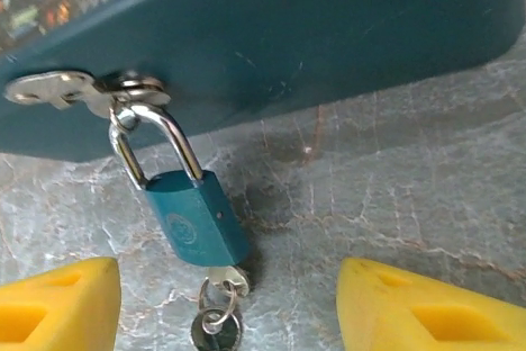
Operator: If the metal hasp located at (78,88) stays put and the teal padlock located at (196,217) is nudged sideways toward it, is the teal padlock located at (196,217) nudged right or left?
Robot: Left.
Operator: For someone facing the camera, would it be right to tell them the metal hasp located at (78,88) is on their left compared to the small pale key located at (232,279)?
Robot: No.
